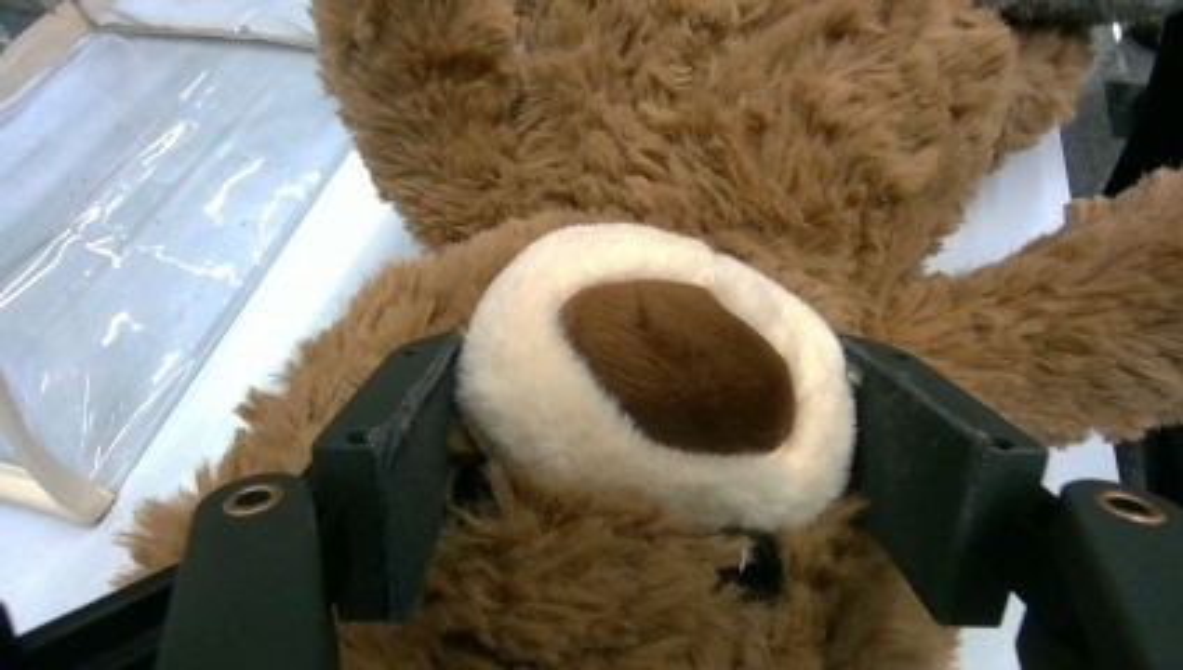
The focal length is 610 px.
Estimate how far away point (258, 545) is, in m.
0.060
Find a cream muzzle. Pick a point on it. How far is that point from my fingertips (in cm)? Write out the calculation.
Where the fingertips would meet: pixel (643, 375), depth ~ 11.4 cm
Cream muzzle: pixel (657, 369), depth ~ 9.3 cm
Forward = object depth - fingertip depth = 9.3 - 11.4 = -2.1 cm
Right of the fingertips ~ 0.0 cm
Down from the fingertips ~ -0.2 cm
Straight-line distance = sqrt(forward**2 + right**2 + down**2) = sqrt((-2.1)**2 + 0.0**2 + (-0.2)**2) = 2.1 cm
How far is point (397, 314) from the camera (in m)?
0.118
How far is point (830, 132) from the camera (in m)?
0.148
